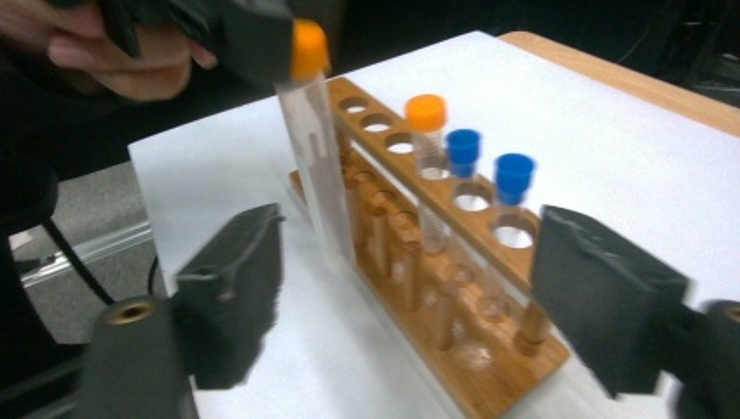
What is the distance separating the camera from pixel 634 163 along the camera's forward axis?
340mm

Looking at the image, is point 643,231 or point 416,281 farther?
point 643,231

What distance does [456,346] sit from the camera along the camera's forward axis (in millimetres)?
216

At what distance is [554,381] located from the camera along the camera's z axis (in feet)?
0.699

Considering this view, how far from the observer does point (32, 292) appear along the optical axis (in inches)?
43.32

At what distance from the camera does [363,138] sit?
24.5cm

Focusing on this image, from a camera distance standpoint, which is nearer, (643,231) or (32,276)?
(643,231)

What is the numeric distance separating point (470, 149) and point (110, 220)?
144.0 cm

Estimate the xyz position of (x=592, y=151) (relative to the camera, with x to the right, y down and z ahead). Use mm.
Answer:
(211, -55, 356)

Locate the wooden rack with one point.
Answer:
(489,262)

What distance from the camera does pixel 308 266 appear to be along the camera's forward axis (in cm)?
28.1

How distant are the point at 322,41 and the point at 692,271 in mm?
291

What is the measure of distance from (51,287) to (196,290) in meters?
1.397

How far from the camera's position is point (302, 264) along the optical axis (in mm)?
283

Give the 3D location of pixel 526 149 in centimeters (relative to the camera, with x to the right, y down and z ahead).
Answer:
(15.1, -5.7, 36.4)

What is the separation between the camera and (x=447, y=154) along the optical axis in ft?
0.590

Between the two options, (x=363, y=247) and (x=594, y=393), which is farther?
(x=363, y=247)

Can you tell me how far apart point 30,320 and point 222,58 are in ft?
1.262
